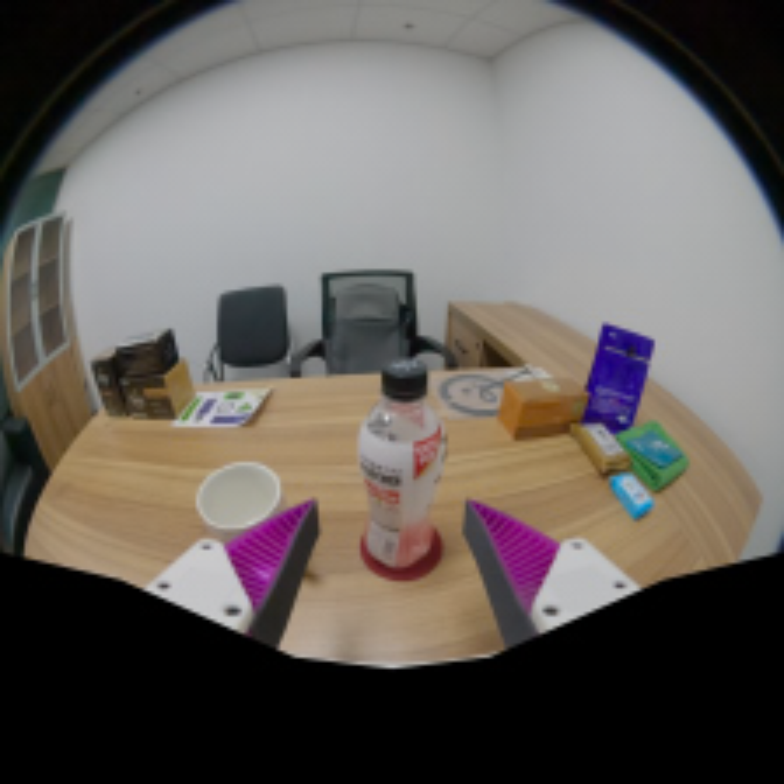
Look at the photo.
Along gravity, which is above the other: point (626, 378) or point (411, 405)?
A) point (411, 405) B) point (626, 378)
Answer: A
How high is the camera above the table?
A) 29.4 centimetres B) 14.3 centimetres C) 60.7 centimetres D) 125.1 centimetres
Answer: A
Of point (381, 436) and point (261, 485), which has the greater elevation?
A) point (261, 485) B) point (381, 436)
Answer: B
